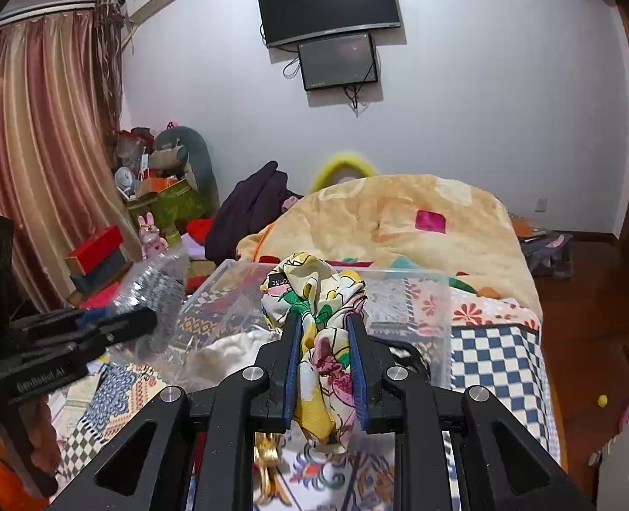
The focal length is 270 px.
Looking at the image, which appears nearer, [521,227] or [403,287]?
[403,287]

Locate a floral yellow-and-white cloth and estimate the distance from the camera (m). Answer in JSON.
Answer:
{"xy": [315, 291], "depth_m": 0.128}

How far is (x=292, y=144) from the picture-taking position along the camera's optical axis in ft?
4.928

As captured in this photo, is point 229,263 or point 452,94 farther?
point 452,94

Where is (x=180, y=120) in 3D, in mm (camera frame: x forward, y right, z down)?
(1550, -939, -946)

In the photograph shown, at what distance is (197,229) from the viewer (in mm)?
1128

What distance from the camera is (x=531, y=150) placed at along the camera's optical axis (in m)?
1.095

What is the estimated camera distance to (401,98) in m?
1.199

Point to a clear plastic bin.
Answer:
[433, 317]

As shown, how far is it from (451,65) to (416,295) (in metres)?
1.417

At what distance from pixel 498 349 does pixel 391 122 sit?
4.483 feet

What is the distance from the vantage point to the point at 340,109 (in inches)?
51.98

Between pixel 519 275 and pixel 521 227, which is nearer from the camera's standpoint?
pixel 519 275

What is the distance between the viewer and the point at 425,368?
7.45 inches

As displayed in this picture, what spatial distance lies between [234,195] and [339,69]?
0.845 m

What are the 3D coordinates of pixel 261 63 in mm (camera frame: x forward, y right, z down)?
(1251, -315, -1114)

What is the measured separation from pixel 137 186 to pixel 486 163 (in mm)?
2087

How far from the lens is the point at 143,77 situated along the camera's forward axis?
4.579 ft

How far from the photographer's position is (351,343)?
0.316 feet
